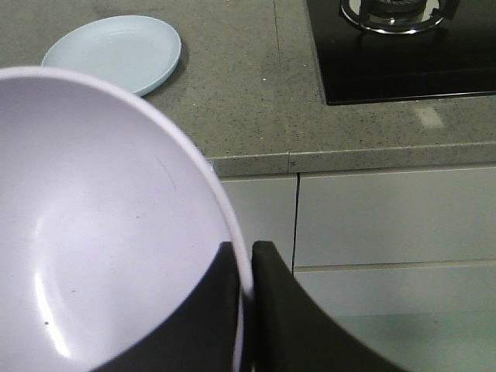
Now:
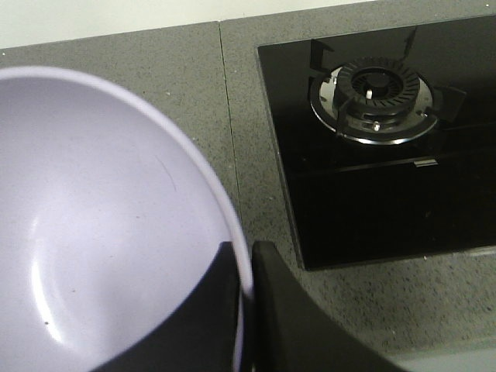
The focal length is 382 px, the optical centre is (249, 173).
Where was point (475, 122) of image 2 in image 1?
[471, 23]
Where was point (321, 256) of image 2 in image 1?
[341, 97]
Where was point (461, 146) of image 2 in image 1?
[457, 37]
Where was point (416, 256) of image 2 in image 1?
[412, 99]
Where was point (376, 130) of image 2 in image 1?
[392, 23]
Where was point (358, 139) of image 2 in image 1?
[377, 30]
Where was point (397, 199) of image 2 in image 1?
[403, 67]
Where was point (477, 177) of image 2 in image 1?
[466, 56]
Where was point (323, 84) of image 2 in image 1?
out of view
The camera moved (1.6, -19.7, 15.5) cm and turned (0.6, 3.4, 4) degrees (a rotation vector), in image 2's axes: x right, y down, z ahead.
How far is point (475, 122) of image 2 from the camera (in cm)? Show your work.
In image 1: (471, 23)
Lens distortion: small
Without the rotation = (471, 23) rotated by (-0.6, -3.4, -4) degrees = (431, 18)
Shift in y = 18 - 122 = -104 px
Pixels from centre = 18 - 173 = -155 px
Depth = (focal length × move down - pixels from centre × move ahead) / shift = (382 × (-19.7) - (-155) × 15.5) / (-104) = (-7525.4 - (-2402.5)) / (-104) = -5122.9 / (-104) = 49.3 cm
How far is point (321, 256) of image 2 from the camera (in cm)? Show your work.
In image 1: (341, 97)
Lens distortion: small
Without the rotation = (341, 97) rotated by (-0.6, -3.4, -4) degrees = (312, 97)
Shift in y = 97 - 256 = -159 px
Pixels from centre = 97 - 173 = -76 px
Depth = (focal length × move down - pixels from centre × move ahead) / shift = (382 × (-19.7) - (-76) × 15.5) / (-159) = (-7525.4 - (-1178)) / (-159) = -6347.4 / (-159) = 39.9 cm
